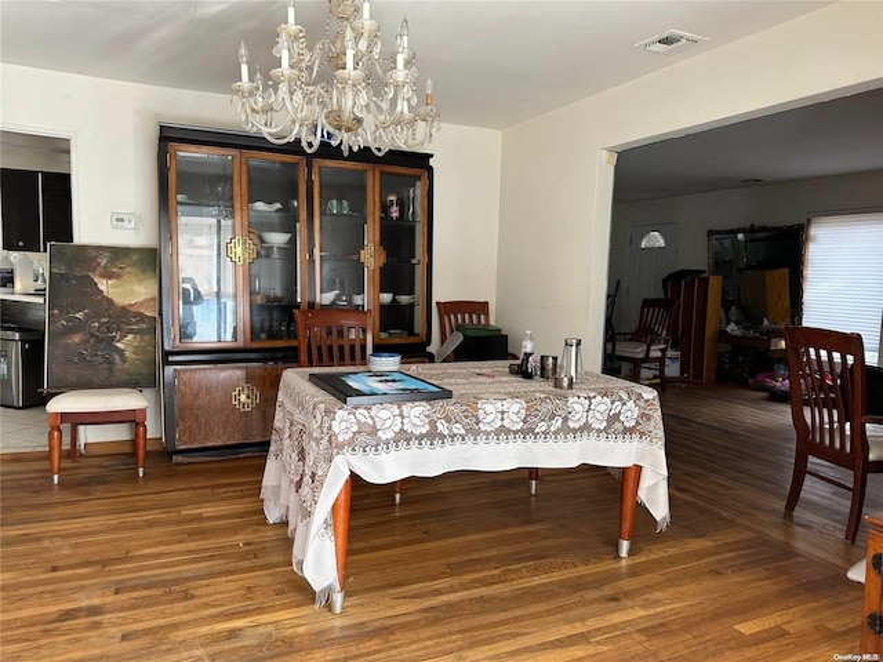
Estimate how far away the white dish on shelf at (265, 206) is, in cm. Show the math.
Edge pixels: (248, 205), (282, 208)
Actual size ~ 21.7 cm
Size in pixels = sqrt((282 - 248)**2 + (208 - 205)**2) = 34 px
Focal length ~ 600 px
Distance = focal length * actual size / size in pixels = 600 * 21.7 / 34 = 382.9 cm
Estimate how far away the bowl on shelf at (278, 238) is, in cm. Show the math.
Edge pixels: (261, 236), (292, 236)
Actual size ~ 20.9 cm
Size in pixels = 292 - 261 = 31 px
Distance = focal length * actual size / size in pixels = 600 * 20.9 / 31 = 404.5 cm
